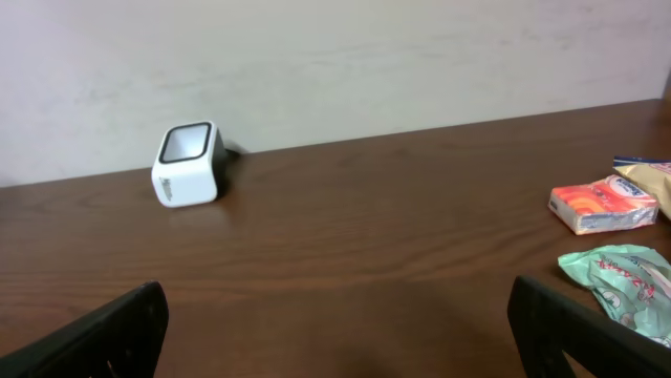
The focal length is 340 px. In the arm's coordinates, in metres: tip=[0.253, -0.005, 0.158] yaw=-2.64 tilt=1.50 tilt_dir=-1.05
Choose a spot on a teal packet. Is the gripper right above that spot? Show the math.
Teal packet: pixel (623, 272)
Going straight down, the gripper lands: below the picture
Error right in the picture ≈ 0.199 m
Error up in the picture ≈ 0.129 m
Picture right, in the arm's axes = (cos(yaw), sin(yaw)) = (cos(-2.64), sin(-2.64)) = (-0.877, -0.481)
Picture up, in the arm's axes = (-sin(yaw), cos(yaw)) = (0.481, -0.877)
Move = error right × picture right + error up × picture up = 0.199 × (-0.877, -0.481) + 0.129 × (0.481, -0.877) = (-0.112, -0.209) m
Target = tip + move = (0.253, -0.005) + (-0.112, -0.209) = (0.141, -0.214) m
Distance to move = √((-0.112)² + (-0.209)²) = 0.237 m
Lined up (within 0.02 m)? 0.237 ≥ 0.02, so no
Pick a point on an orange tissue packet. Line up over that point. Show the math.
Orange tissue packet: pixel (606, 205)
Going straight down, the gripper lands: below the picture
Error right in the picture ≈ 0.252 m
Error up in the picture ≈ 0.225 m
Picture right, in the arm's axes = (cos(yaw), sin(yaw)) = (cos(-2.64), sin(-2.64)) = (-0.877, -0.481)
Picture up, in the arm's axes = (-sin(yaw), cos(yaw)) = (0.481, -0.877)
Move = error right × picture right + error up × picture up = 0.252 × (-0.877, -0.481) + 0.225 × (0.481, -0.877) = (-0.113, -0.319) m
Target = tip + move = (0.253, -0.005) + (-0.113, -0.319) = (0.140, -0.324) m
Distance to move = √((-0.113)² + (-0.319)²) = 0.338 m
Lined up before moving (within 0.02 m)? 0.338 ≥ 0.02, so no
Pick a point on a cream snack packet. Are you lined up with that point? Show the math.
Cream snack packet: pixel (648, 174)
Going straight down, the gripper lands: below the picture
Error right in the picture ≈ 0.309 m
Error up in the picture ≈ 0.252 m
Picture right, in the arm's axes = (cos(yaw), sin(yaw)) = (cos(-2.64), sin(-2.64)) = (-0.877, -0.481)
Picture up, in the arm's axes = (-sin(yaw), cos(yaw)) = (0.481, -0.877)
Move = error right × picture right + error up × picture up = 0.309 × (-0.877, -0.481) + 0.252 × (0.481, -0.877) = (-0.150, -0.370) m
Target = tip + move = (0.253, -0.005) + (-0.150, -0.370) = (0.103, -0.375) m
Distance to move = √((-0.150)² + (-0.370)²) = 0.399 m
Lined up (within 0.02 m)? 0.399 ≥ 0.02, so no
